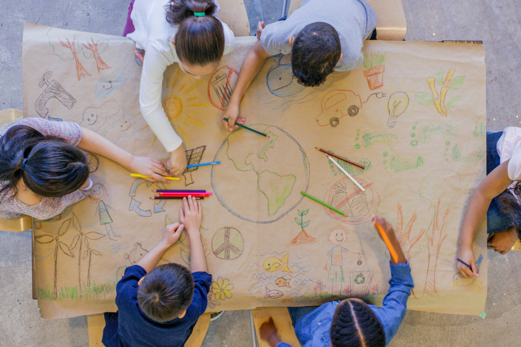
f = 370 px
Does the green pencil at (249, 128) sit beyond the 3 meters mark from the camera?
nope
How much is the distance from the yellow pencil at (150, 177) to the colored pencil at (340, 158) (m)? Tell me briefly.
They're about 0.62 meters apart.
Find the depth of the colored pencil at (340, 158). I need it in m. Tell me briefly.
The depth is 1.21 meters.
